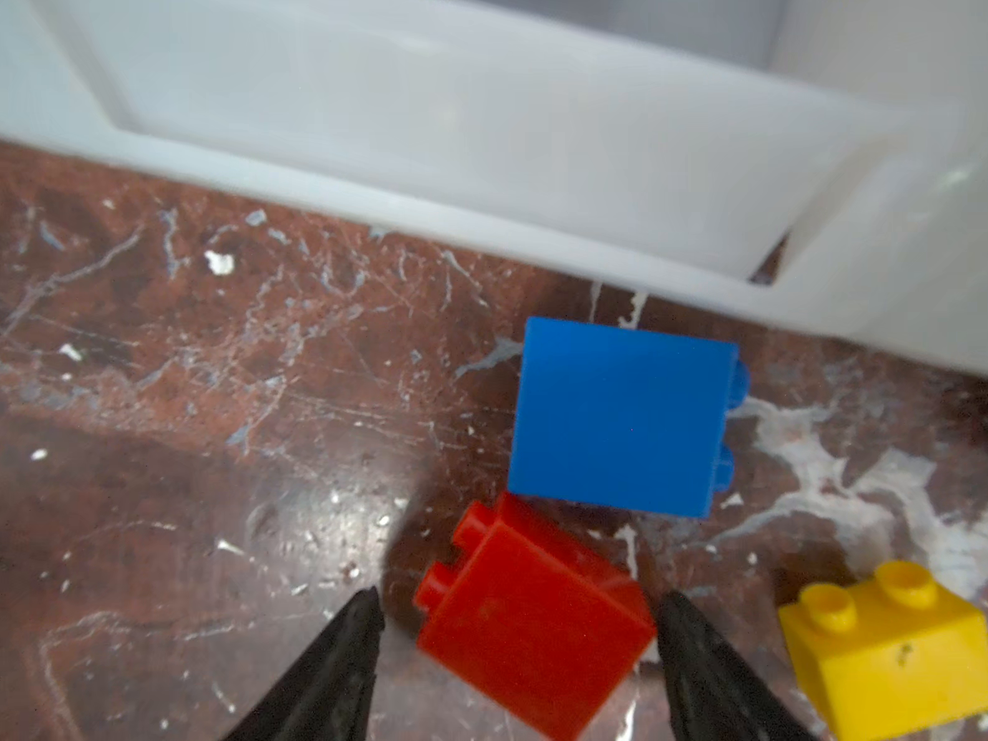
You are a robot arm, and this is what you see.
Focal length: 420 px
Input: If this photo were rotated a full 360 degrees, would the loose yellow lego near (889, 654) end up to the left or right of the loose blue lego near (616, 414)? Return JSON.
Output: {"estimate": "right"}
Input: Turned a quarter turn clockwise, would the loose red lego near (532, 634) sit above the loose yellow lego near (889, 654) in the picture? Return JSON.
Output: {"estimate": "yes"}
